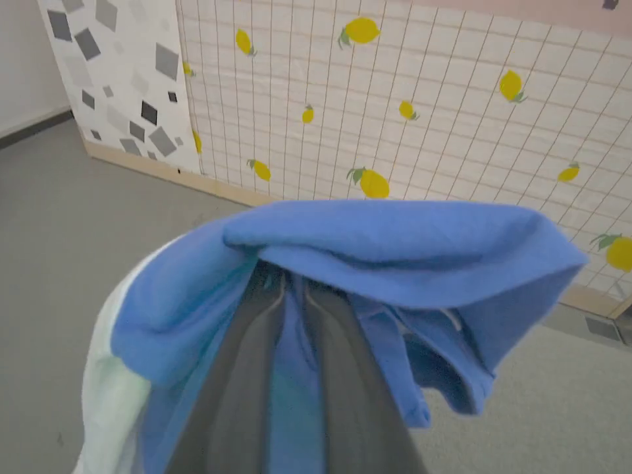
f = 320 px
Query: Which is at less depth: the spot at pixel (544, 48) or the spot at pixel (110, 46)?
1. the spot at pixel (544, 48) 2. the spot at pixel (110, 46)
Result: 1.
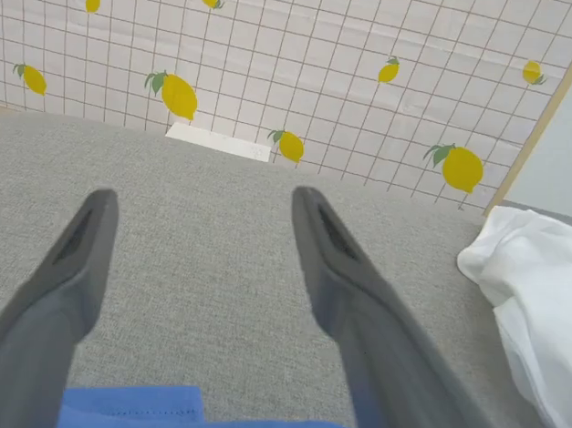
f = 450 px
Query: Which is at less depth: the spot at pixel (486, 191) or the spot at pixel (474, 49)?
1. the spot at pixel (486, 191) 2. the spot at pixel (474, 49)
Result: 2.
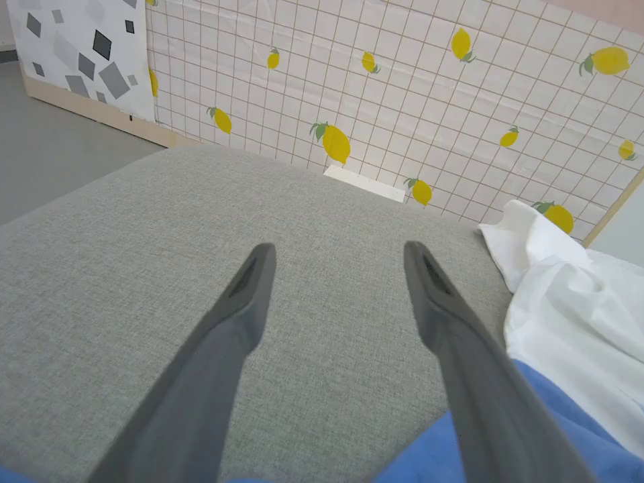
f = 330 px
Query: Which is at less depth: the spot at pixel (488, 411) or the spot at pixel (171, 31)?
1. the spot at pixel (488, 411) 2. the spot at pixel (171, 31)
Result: 1.
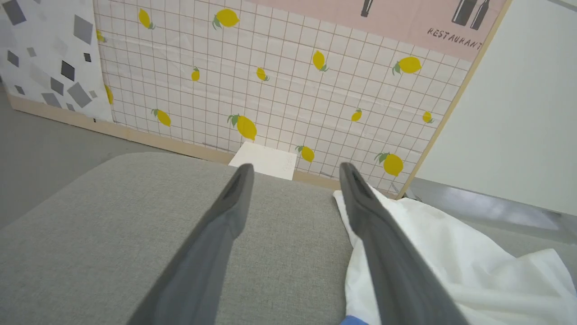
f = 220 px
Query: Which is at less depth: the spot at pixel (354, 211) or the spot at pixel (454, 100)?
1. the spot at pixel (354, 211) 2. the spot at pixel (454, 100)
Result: 1.
